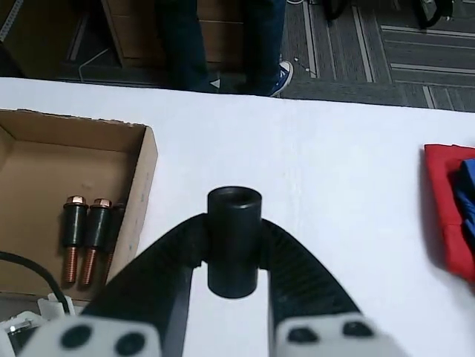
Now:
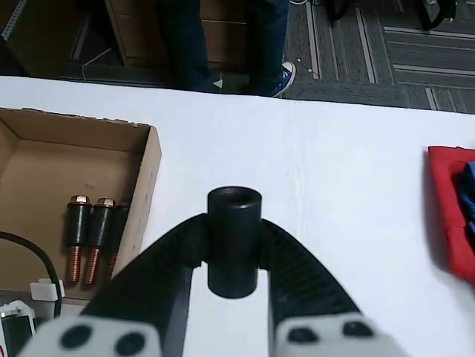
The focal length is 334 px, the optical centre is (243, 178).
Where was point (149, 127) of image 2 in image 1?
[145, 127]
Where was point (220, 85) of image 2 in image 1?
[217, 85]
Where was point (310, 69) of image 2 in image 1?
[308, 68]
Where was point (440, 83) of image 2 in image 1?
[437, 82]
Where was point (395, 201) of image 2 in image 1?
[392, 200]
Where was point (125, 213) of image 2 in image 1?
[121, 214]
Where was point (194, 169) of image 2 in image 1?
[190, 169]
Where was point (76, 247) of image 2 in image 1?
[73, 248]
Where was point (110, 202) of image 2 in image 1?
[106, 203]
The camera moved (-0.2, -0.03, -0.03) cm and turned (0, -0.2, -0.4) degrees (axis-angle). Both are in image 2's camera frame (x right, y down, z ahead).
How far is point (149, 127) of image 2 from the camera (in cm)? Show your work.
Same point in image 1: (145, 127)
Lens distortion: small
With the camera's turn undone = (145, 127) rotated by (0, 0.2, 0.4) degrees = (147, 126)
Parallax in x = 147 - 149 = -2 px, too small to triangulate
Estimated depth ≈ 30.9 cm
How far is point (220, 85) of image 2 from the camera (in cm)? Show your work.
Same point in image 1: (217, 85)
Lens distortion: small
With the camera's turn undone = (217, 85) rotated by (0, 0.2, 0.4) degrees = (219, 85)
Parallax in x = 219 - 220 = -1 px, too small to triangulate
Estimated depth ≈ 125.6 cm
